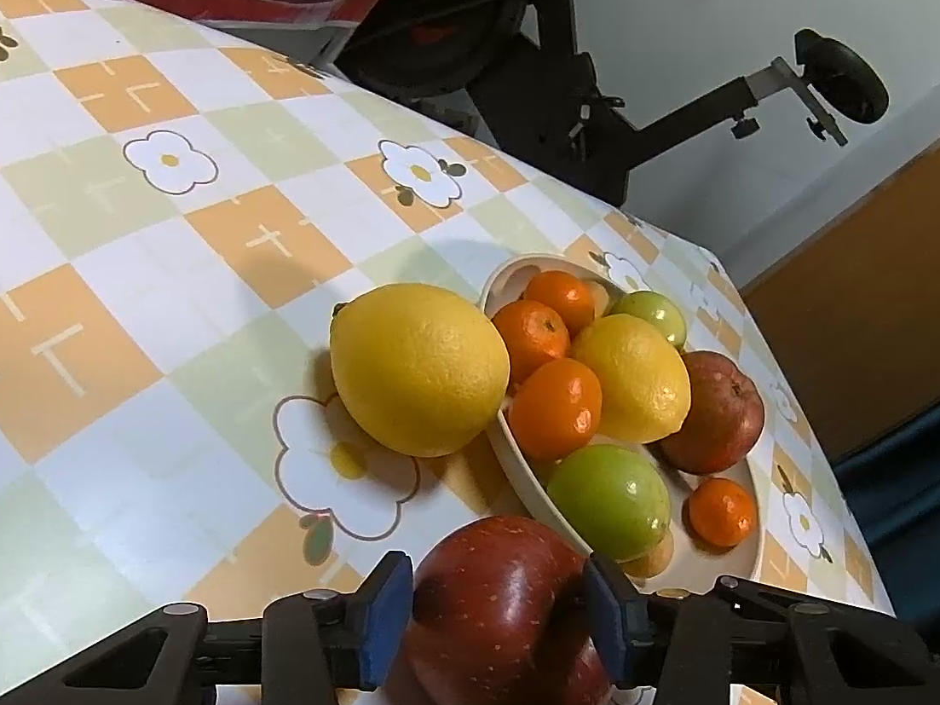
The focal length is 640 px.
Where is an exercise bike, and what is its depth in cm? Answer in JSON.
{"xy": [447, 31], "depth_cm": 113.2}
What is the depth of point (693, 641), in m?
0.086
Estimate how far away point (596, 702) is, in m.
0.147
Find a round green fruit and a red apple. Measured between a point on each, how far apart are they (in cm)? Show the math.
Round green fruit: at (608, 493), depth ~ 22.7 cm
Red apple: at (722, 423), depth ~ 30.9 cm
Offset in the image plane ~ 7.8 cm
Depth offset = 30.9 - 22.7 = 8.2 cm
Straight-line distance = sqrt(offset in the image plane**2 + depth offset**2) = sqrt(7.8**2 + 8.2**2) = 11.3 cm
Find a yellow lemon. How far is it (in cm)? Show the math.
Pixel: (419, 361)
Edges: (380, 287), (460, 447)
Span in pixels = sqrt((460 - 380)**2 + (447 - 287)**2) = 179 px
Physical span ~ 5.9 cm
Distance from the camera = focal length * physical span / span in pixels = 640 * 5.9 / 179 = 21.1 cm
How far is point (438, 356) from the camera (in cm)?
19.4
